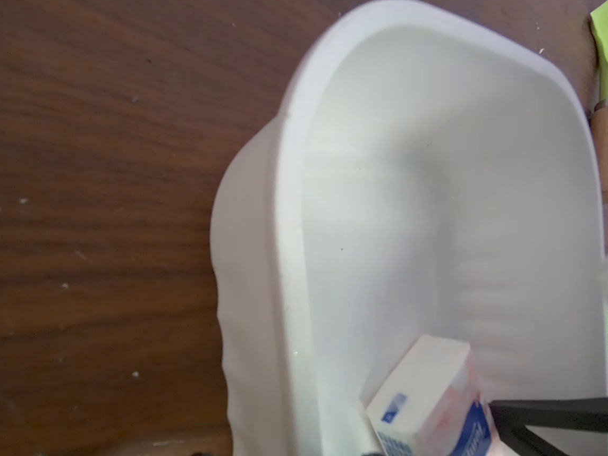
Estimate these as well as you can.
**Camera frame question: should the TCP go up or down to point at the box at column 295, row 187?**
up

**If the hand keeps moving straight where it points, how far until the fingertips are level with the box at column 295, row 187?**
approximately 8 millimetres

